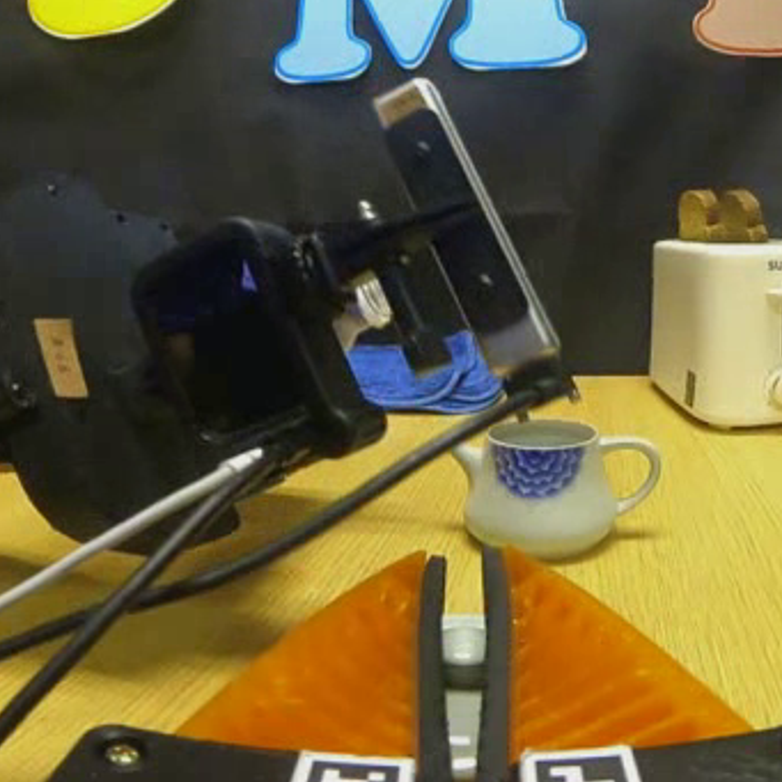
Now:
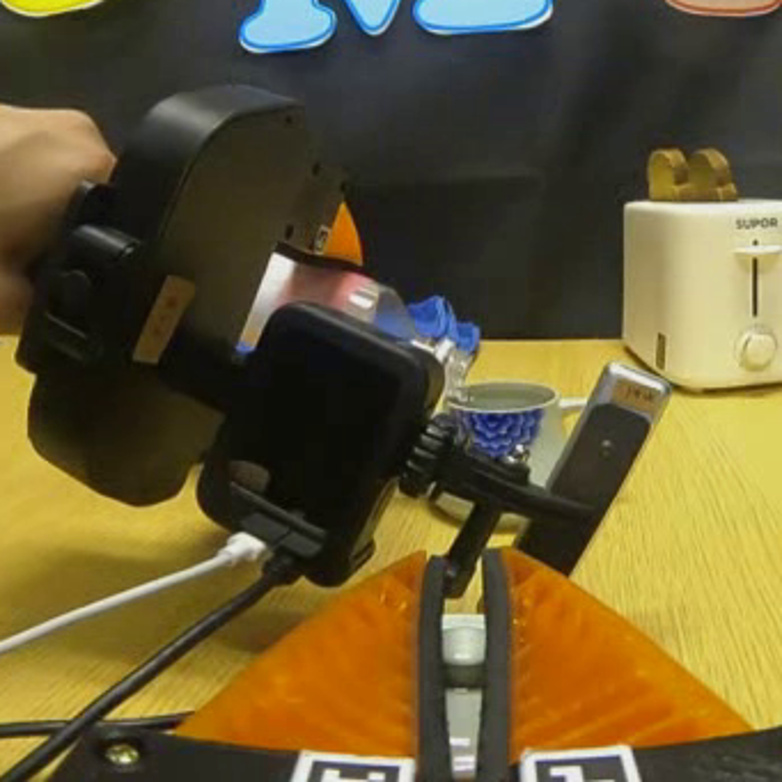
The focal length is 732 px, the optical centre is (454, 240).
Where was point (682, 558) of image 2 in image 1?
[719, 592]
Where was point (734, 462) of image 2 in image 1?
[766, 498]
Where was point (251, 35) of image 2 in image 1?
[286, 65]
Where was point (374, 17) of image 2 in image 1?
[410, 50]
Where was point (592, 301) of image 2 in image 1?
[619, 337]
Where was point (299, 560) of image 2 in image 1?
moved
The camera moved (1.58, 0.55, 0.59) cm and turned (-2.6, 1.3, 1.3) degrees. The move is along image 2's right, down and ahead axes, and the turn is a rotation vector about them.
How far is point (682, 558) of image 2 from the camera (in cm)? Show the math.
Same point in image 1: (719, 592)
Lens distortion: too large to triangulate
Depth by eye: about 27.9 cm
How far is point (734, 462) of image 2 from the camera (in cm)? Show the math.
Same point in image 1: (766, 498)
Lens distortion: too large to triangulate
Depth by eye: about 39.0 cm
